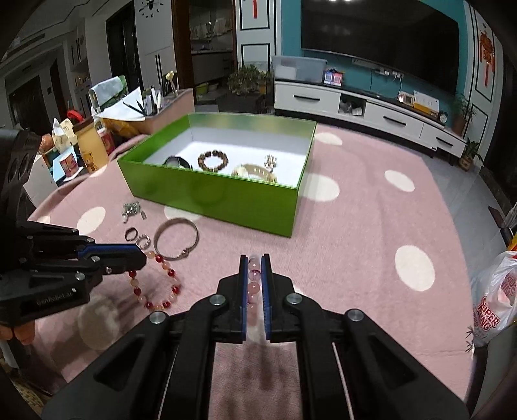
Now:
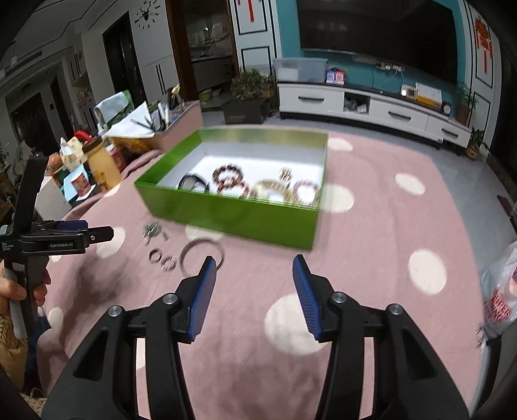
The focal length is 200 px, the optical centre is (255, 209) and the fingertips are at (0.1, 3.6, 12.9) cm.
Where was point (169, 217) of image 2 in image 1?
[149, 198]
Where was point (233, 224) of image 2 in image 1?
[212, 206]
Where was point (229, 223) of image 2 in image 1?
[208, 204]
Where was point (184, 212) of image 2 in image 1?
[164, 192]
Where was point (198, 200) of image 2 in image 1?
[177, 178]
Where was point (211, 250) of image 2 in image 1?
[187, 231]
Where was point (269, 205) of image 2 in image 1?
[247, 181]
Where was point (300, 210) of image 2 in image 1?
[278, 191]
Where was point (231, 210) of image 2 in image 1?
[209, 189]
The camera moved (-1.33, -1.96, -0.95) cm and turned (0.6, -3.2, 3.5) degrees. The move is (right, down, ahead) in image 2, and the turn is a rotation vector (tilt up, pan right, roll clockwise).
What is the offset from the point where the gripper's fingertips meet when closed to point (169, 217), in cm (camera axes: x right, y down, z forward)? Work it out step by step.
Match in image 1: (149, 198)
Lens distortion: too large to triangulate
Estimated depth ≈ 30.5 cm
Right of the camera ≈ -14.2 cm
Down from the camera ≈ 1.3 cm
From the fingertips = (right, down, depth) - fingertips = (-14.2, 1.3, 30.5) - (0.1, 3.6, 12.9) = (-14.3, -2.3, 17.6) cm
Between the fingers? no
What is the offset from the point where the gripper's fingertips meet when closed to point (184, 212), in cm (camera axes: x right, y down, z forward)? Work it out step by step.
Match in image 1: (164, 192)
Lens distortion: too large to triangulate
Estimated depth ≈ 27.5 cm
Right of the camera ≈ -10.4 cm
Down from the camera ≈ 0.4 cm
From the fingertips = (right, down, depth) - fingertips = (-10.4, 0.4, 27.5) - (0.1, 3.6, 12.9) = (-10.5, -3.2, 14.6) cm
Between the fingers? no
